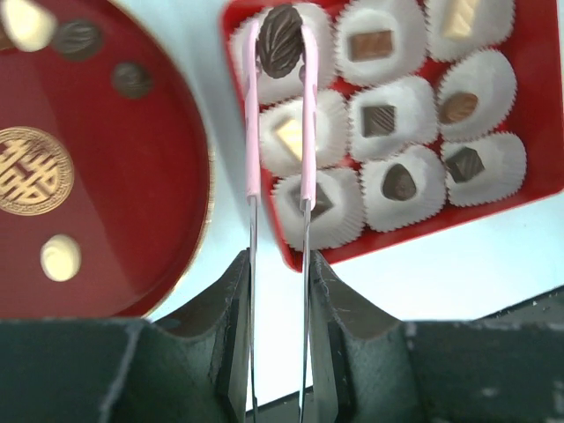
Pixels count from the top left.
To grasp the brown rectangular chocolate at pixel (368, 46), what opening width is needed, in millimeters?
=> 20 mm
How far from the camera would you say the red box is, in millimeters?
=> 281 mm
what is distance of the plate at pixel (107, 163) to the camera
(Unit: millimeters)
=> 284 mm
The brown rectangular chocolate at pixel (368, 46) — depth, in millimeters?
=> 284 mm
